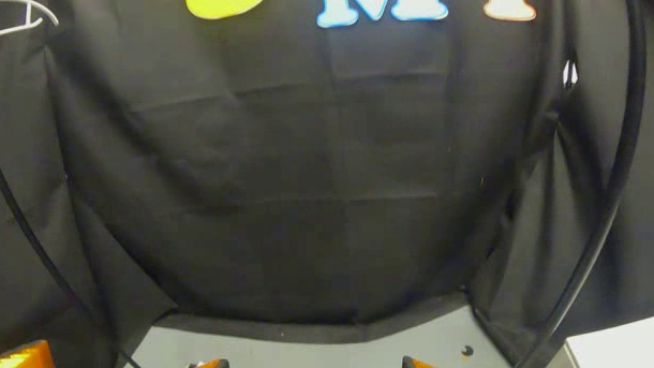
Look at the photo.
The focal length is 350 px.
Please determine how far apart the surface at <482, 62> and the surface at <403, 251> are.
Options: 112 cm | 201 cm | 63 cm | 35 cm
=> 63 cm
Please determine how far apart the surface at <406, 332> and the surface at <469, 103> are.
Options: 78 cm | 127 cm
=> 78 cm
Please determine how far apart the surface at <487, 102> and the surface at <153, 3> are.
Options: 52 cm | 92 cm
=> 92 cm
how far away is the surface at <469, 103> from the camera in this shot
Options: 152 cm | 81 cm | 288 cm
=> 81 cm
Depth of the surface at <403, 251> from the viewer?
Options: 94 cm | 33 cm | 56 cm
=> 94 cm
does the camera sit more than 60 cm from the surface at <406, 332>
Options: No | Yes
=> Yes
Find the depth of the surface at <518, 73>.
Options: 77 cm | 53 cm
=> 77 cm
Depth of the surface at <487, 102> from the viewer?
Options: 45 cm | 26 cm | 15 cm | 80 cm
=> 80 cm
